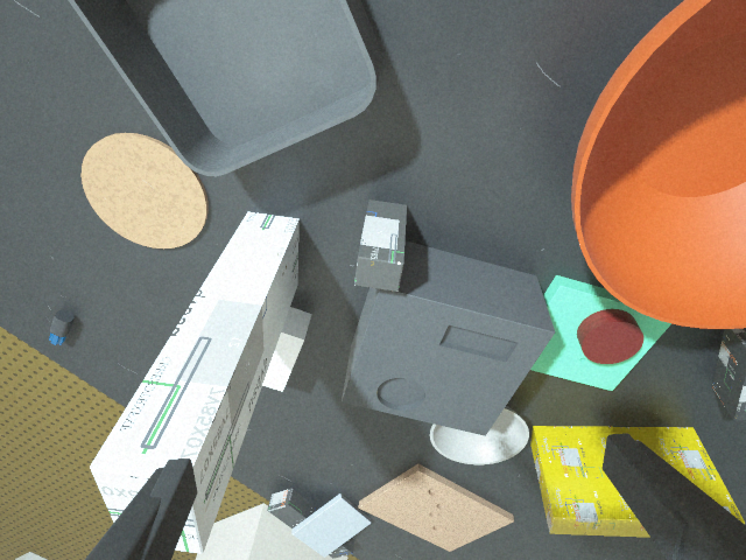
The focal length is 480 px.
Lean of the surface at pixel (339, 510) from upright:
67°
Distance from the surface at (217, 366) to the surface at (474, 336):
0.18 meters
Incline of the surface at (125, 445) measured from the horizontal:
90°
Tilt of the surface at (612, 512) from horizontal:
89°
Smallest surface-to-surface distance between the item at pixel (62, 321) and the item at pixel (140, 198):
0.12 meters
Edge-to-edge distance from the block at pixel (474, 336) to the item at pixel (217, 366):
0.06 meters
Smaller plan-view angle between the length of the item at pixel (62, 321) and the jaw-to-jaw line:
56°
